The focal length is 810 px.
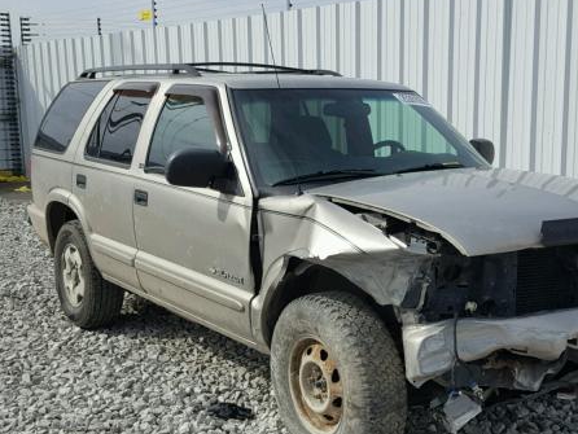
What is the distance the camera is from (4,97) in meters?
18.0

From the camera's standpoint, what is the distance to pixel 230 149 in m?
4.66

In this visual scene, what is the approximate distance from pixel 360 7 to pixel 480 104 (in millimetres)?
2082

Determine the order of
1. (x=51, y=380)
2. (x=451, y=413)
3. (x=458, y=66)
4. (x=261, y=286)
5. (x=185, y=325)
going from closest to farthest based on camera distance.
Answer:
(x=451, y=413)
(x=261, y=286)
(x=51, y=380)
(x=185, y=325)
(x=458, y=66)

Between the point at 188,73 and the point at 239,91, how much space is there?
35.0 inches

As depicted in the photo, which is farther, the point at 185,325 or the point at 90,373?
the point at 185,325

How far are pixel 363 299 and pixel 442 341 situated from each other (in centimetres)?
58

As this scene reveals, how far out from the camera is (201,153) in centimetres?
446

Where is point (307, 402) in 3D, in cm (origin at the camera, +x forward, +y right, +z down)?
(405, 9, 92)

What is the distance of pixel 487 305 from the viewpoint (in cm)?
367

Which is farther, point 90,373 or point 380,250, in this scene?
point 90,373

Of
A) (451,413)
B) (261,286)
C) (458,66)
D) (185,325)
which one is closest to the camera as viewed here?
(451,413)

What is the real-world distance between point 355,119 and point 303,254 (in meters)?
1.33

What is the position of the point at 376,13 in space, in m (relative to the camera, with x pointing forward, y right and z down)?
(9.53, 1.02, -2.37)

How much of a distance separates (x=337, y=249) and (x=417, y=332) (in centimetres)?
56

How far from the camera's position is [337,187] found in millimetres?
4298

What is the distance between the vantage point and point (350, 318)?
3.74 meters

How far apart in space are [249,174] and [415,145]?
115cm

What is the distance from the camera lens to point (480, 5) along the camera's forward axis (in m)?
8.46

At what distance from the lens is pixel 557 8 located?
7852 mm

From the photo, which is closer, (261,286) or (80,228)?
(261,286)

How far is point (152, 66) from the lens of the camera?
6007 millimetres

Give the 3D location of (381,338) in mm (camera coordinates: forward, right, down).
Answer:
(3694, 423, 556)
